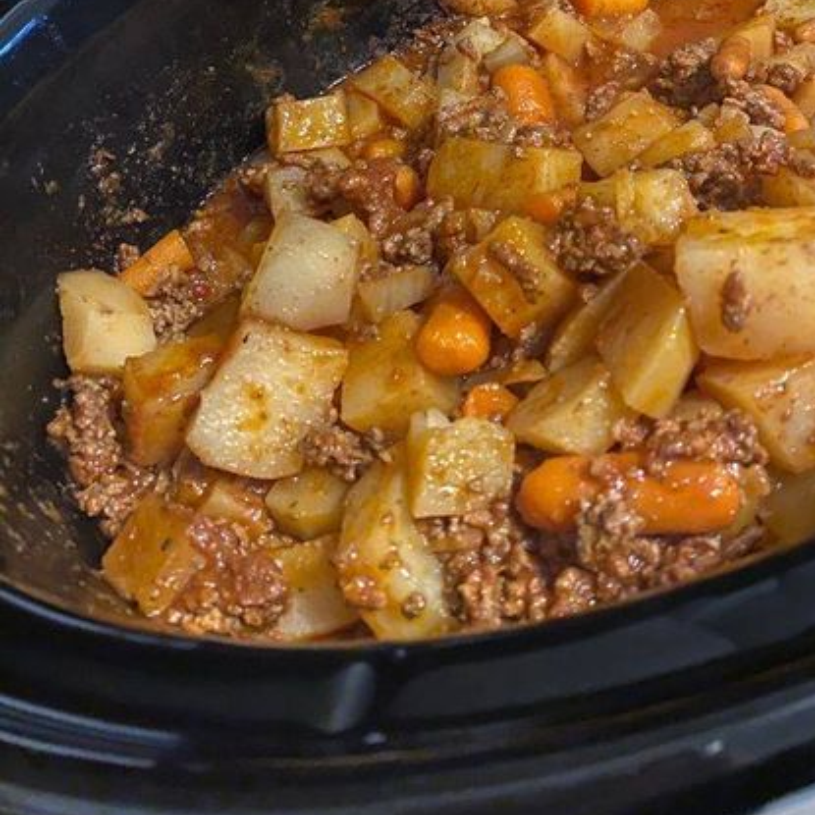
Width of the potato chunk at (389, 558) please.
2.0cm.
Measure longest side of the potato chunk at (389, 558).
3.8cm.
